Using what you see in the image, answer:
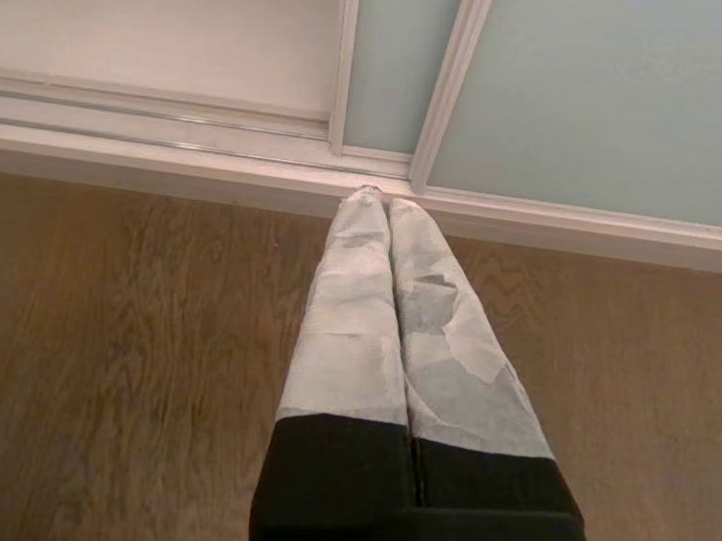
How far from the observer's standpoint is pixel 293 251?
76.1cm

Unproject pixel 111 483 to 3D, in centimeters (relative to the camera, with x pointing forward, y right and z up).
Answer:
(63.2, -26.2, -22.3)

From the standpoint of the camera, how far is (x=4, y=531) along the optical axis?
0.602 meters

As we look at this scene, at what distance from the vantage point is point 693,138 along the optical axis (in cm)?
60.6

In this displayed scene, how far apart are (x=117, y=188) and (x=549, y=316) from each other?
567 millimetres

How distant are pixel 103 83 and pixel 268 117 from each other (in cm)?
21.1

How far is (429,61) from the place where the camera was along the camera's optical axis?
0.587 metres

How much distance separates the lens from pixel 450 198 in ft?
2.381

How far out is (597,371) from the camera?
0.750m

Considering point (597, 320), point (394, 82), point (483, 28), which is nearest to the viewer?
point (483, 28)

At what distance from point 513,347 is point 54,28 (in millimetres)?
708

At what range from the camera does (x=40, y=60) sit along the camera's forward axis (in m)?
0.738

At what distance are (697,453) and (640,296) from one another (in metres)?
0.192

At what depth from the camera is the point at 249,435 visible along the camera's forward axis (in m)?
0.668

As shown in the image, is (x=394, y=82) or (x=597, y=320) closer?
(x=394, y=82)

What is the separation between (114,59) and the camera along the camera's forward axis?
0.750m

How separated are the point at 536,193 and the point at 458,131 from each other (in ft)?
0.468

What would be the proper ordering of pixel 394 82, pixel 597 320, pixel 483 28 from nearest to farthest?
pixel 483 28, pixel 394 82, pixel 597 320

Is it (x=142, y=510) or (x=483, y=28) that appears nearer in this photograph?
(x=483, y=28)

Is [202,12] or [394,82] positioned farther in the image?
[202,12]

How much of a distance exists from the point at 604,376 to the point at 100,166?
66.0 centimetres

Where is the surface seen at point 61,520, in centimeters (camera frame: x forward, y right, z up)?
(61.2, -30.6, -25.5)

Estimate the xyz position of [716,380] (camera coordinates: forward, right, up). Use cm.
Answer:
(76.6, 42.7, -13.2)
